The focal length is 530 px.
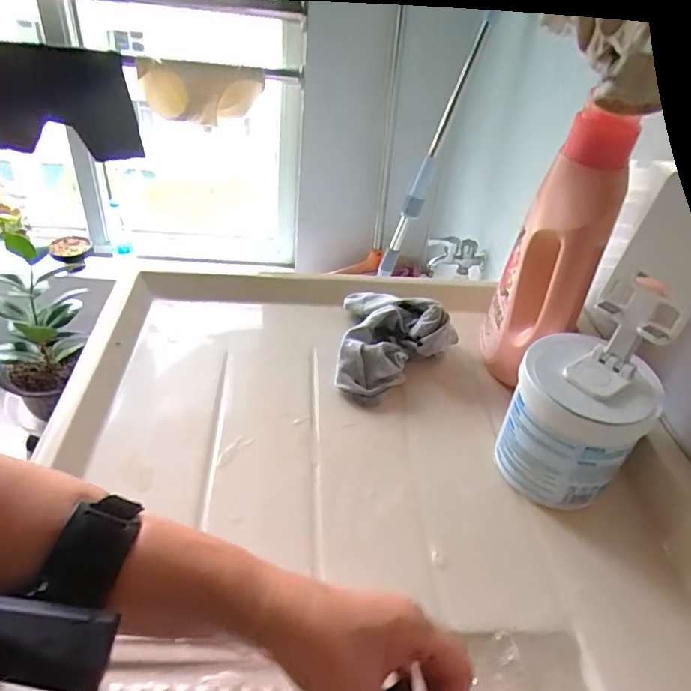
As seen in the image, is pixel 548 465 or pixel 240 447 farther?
pixel 240 447

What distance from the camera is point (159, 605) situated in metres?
0.287

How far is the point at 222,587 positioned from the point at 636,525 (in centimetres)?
36.9

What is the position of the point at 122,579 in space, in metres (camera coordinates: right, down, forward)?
(-0.120, 0.126, 0.286)

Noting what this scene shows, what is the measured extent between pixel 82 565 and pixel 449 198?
52.96 inches

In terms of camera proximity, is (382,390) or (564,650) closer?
(564,650)

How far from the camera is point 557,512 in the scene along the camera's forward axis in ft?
1.576

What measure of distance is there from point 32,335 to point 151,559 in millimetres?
1338

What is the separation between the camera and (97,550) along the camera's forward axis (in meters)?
0.285

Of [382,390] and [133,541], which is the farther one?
[382,390]

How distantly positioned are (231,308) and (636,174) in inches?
20.33

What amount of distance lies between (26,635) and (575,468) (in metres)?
0.402

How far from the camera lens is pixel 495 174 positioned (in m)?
1.360

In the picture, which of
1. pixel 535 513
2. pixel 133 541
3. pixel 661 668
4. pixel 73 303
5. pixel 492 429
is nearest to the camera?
pixel 133 541

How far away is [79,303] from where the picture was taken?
144.6cm

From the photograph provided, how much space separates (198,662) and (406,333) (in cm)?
38.4

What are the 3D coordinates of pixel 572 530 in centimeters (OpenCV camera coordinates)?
(20.2, 16.5, 47.1)

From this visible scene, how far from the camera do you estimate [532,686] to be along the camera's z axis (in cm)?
38.4

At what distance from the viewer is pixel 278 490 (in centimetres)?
48.2

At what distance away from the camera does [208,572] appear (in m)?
0.293

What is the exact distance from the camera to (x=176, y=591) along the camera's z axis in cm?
28.8

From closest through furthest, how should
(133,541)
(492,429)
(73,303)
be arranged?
(133,541)
(492,429)
(73,303)

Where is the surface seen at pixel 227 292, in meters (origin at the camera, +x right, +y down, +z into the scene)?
(-0.150, -0.067, 0.674)
